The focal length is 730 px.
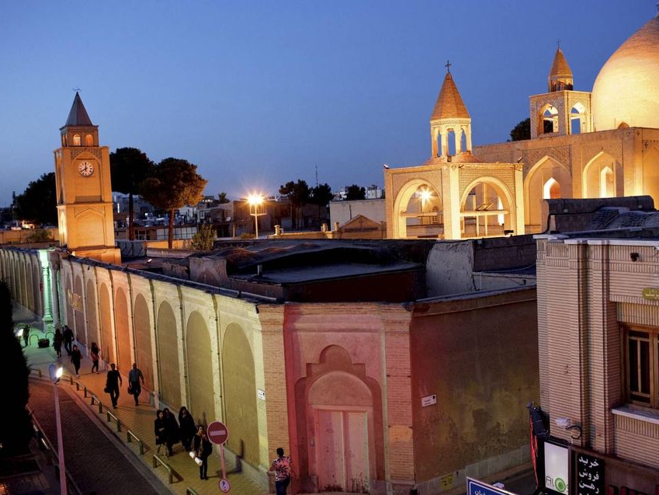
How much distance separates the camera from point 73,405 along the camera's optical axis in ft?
71.0

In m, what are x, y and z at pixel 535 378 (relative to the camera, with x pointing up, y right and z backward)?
(-2.75, 4.31, -15.18)

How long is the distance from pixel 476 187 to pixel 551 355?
3887 centimetres

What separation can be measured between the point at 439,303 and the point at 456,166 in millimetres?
23632

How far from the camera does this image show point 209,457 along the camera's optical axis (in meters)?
16.6

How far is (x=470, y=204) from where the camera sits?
50068 millimetres

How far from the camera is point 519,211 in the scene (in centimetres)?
3749

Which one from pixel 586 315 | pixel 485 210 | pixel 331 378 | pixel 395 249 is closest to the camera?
pixel 586 315

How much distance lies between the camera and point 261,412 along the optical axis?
46.6 feet

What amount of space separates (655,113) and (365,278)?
27180mm

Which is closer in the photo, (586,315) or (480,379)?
(586,315)

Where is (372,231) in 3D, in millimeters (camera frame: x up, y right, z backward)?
(1122, 2998, -50239)

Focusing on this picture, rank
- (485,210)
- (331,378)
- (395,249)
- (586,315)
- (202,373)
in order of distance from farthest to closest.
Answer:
(485,210), (395,249), (202,373), (331,378), (586,315)

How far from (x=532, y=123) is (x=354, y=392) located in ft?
112

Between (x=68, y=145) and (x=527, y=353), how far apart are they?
2715cm

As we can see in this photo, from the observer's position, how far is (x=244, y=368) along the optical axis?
14928 mm

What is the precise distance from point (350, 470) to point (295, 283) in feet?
15.0

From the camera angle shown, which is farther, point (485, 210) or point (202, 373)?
point (485, 210)

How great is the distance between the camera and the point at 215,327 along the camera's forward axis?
16.1m

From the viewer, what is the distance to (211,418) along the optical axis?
17.1 m

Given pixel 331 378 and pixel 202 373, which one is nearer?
pixel 331 378

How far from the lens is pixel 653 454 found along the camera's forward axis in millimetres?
8959

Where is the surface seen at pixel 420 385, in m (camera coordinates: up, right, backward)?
(-2.51, 1.65, -13.21)
